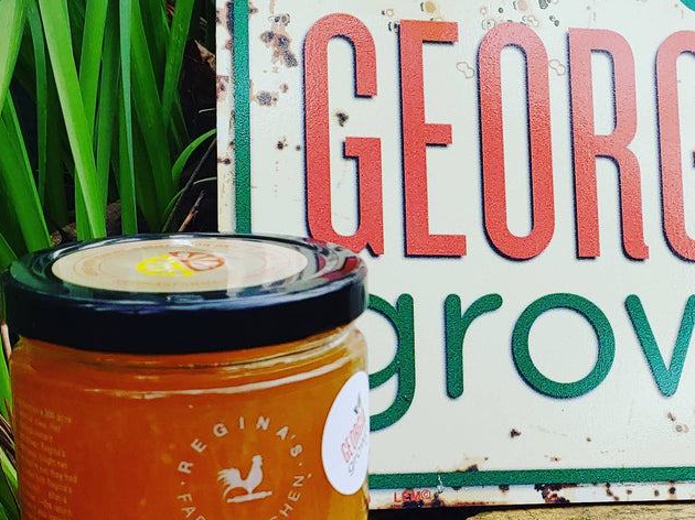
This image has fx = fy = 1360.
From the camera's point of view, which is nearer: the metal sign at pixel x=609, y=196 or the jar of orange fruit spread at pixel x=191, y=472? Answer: The jar of orange fruit spread
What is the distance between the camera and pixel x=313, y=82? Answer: 38.1cm
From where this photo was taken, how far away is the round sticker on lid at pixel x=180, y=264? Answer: 29.0cm
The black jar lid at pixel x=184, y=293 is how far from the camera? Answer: 27.0cm
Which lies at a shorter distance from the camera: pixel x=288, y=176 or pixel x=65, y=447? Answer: Pixel x=65, y=447
